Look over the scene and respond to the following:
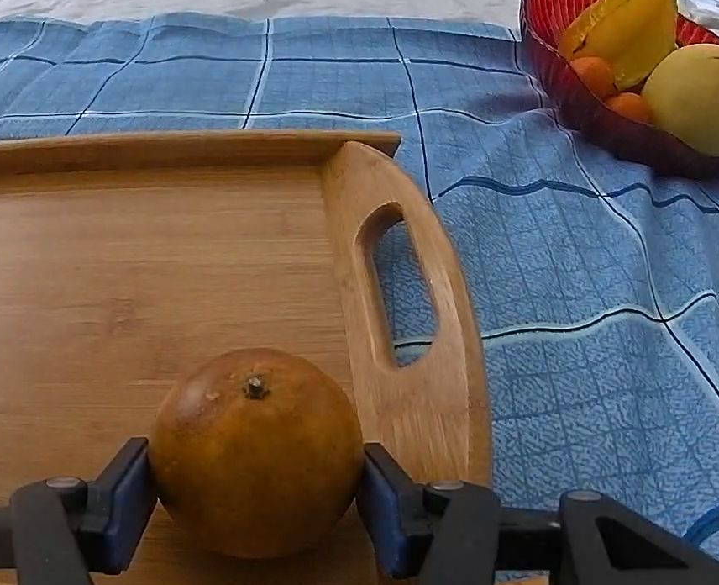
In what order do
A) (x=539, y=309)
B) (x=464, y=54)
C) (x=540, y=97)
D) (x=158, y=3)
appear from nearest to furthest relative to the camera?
1. (x=539, y=309)
2. (x=540, y=97)
3. (x=464, y=54)
4. (x=158, y=3)

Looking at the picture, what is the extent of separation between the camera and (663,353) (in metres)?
0.234

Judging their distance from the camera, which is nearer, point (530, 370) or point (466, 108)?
point (530, 370)

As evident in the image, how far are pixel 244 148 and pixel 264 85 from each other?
130 millimetres

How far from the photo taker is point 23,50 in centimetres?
45.9

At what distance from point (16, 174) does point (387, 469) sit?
27.4 cm

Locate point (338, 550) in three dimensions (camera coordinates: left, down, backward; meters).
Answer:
(0.004, 0.069, -0.158)

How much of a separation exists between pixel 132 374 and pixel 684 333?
0.219m

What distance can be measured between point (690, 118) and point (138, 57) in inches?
15.97

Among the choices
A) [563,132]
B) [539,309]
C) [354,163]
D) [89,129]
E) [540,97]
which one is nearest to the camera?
[539,309]

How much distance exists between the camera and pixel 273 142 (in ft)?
1.023

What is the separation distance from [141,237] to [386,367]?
128mm

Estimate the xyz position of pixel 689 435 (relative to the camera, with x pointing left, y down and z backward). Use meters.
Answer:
(-0.119, 0.049, -0.198)

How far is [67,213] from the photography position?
10.67 inches

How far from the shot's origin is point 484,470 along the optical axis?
157 millimetres

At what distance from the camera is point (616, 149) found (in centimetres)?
38.6

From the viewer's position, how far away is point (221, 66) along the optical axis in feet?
1.444

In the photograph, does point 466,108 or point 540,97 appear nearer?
point 466,108

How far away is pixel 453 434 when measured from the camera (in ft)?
0.544

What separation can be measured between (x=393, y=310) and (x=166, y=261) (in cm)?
9.5

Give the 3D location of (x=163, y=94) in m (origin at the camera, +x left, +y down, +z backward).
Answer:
(0.129, -0.135, -0.396)

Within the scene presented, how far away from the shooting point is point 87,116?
1.204 feet

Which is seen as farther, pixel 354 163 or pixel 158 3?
pixel 158 3
